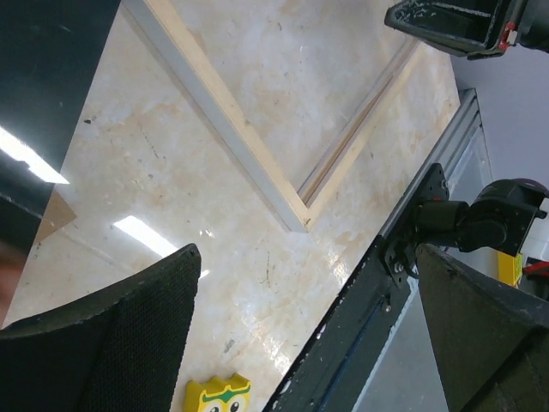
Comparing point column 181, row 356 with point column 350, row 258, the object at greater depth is point column 350, row 258.
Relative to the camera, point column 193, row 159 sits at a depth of 27.2 centimetres.
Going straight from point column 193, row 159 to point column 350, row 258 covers 22.0 centimetres.
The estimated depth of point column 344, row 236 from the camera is 40.0 centimetres.
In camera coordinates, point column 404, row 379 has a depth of 50.4 centimetres.
